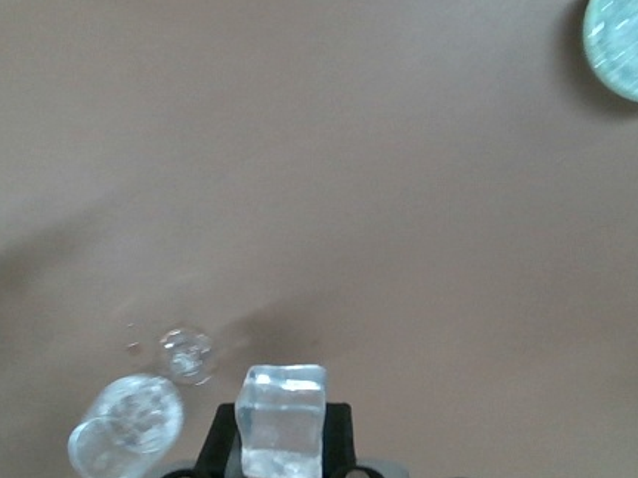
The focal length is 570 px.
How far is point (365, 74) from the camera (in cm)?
57.1
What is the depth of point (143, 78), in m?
0.598
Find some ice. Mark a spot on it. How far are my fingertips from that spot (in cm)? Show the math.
Where the fingertips would meet: pixel (283, 434), depth ~ 16.4 cm
Ice: pixel (279, 407), depth ~ 14.8 cm
Forward = object depth - fingertip depth = 14.8 - 16.4 = -1.6 cm
Right of the fingertips ~ 0.0 cm
Down from the fingertips ~ -1.3 cm
Straight-line distance = sqrt(forward**2 + right**2 + down**2) = sqrt((-1.6)**2 + 0.0**2 + (-1.3)**2) = 2.1 cm
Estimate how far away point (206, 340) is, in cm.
64.1
